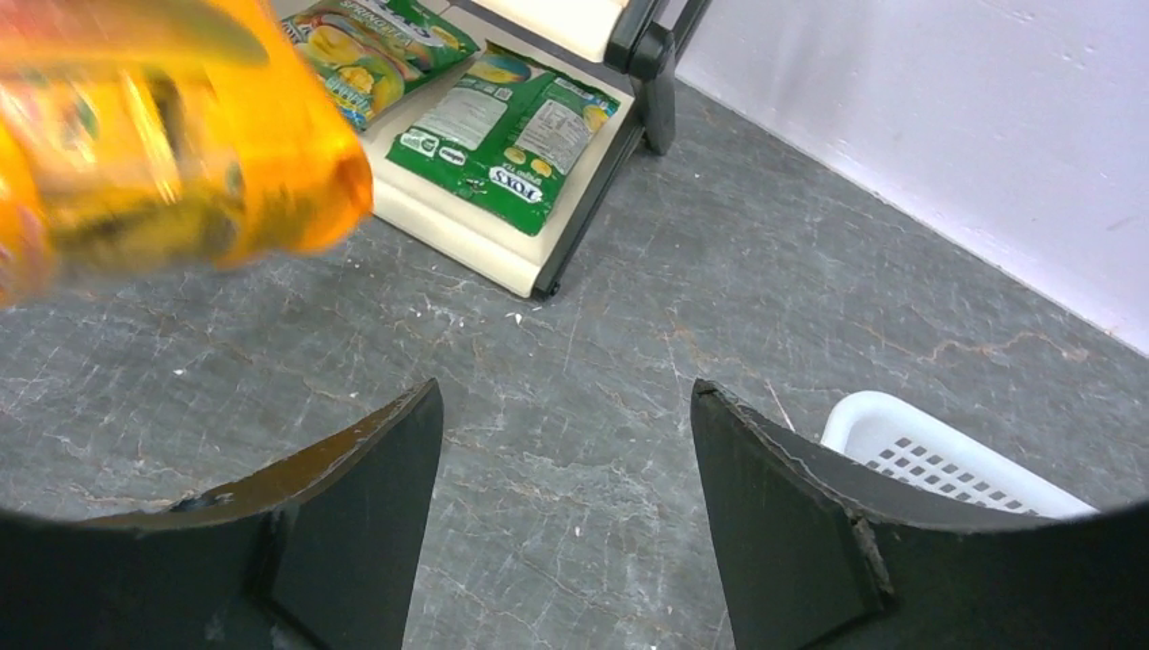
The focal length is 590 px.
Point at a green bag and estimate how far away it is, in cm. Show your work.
Position in the image: (496, 145)
Opposite edges: (444, 98), (572, 166)
Size in the image = √((572 − 444)² + (166 − 98)²) = 145 px
Physical size ≈ 11.8 cm
Depth = focal length × physical size / size in the image = 590 × 11.8 / 145 = 48.0 cm
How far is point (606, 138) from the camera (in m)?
0.515
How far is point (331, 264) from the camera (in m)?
0.426
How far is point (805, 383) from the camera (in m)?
0.468
